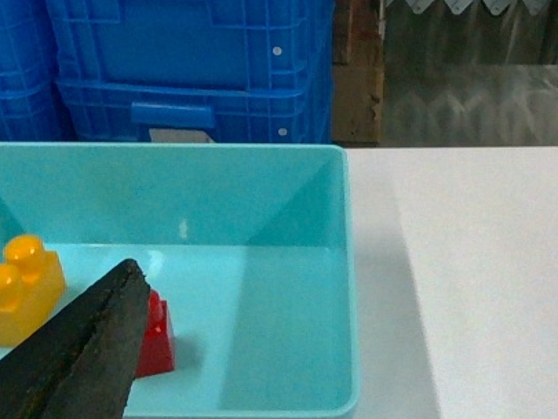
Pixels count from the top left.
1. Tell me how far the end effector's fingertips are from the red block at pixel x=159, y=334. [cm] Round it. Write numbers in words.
twenty-nine centimetres
